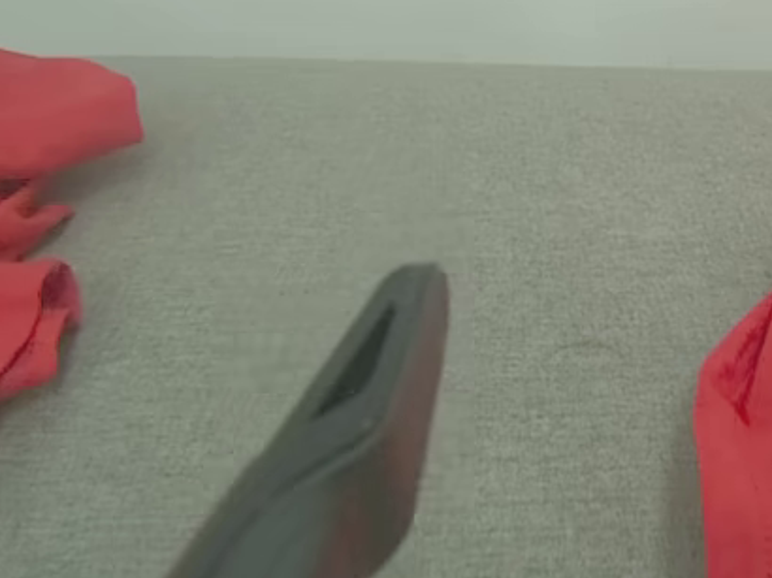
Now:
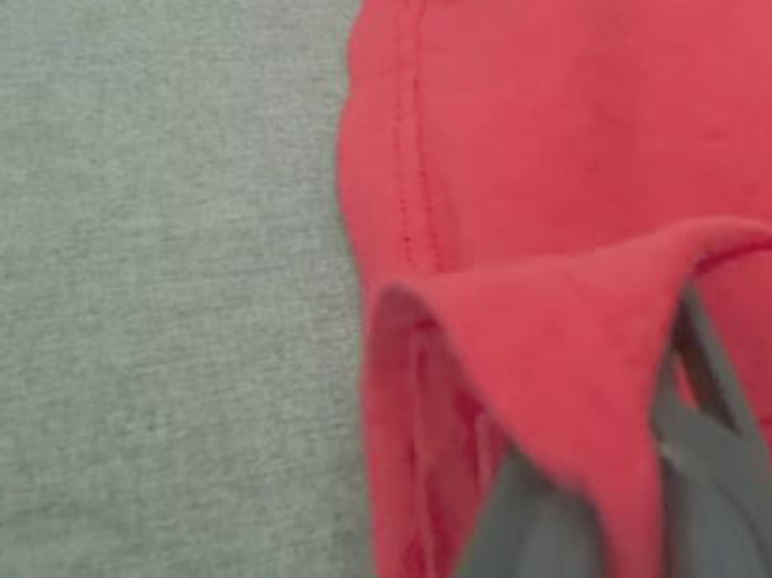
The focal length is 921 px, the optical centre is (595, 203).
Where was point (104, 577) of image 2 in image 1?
[615, 373]
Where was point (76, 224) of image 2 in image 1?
[583, 230]
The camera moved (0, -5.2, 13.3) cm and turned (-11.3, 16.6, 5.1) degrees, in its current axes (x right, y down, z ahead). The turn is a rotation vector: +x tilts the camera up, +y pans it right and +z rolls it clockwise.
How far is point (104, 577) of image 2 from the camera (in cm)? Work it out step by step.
Same point in image 1: (615, 373)
Lens distortion: small
Without the rotation = (615, 373) rotated by (11.3, -16.6, -5.1) degrees = (351, 201)
Shift in y = 201 - 577 = -376 px
Pixels from centre = 201 - 203 = -2 px
Depth = (focal length × move down - pixels from centre × move ahead) / shift = (921 × (-5.2) - (-2) × 13.3) / (-376) = (-4789.2 - (-26.6)) / (-376) = -4762.6 / (-376) = 12.7 cm
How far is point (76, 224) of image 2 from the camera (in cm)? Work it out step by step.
Same point in image 1: (583, 230)
Lens distortion: small
Without the rotation = (583, 230) rotated by (11.3, -16.6, -5.1) degrees = (299, 56)
Shift in x = 299 - 76 = 223 px
Pixels from centre = 299 - 595 = -296 px
Depth = (focal length × move right - pixels from centre × move ahead) / shift = (921 × 0 - (-296) × 13.3) / 223 = (0 - (-3936.8)) / 223 = 3936.8 / 223 = 17.7 cm
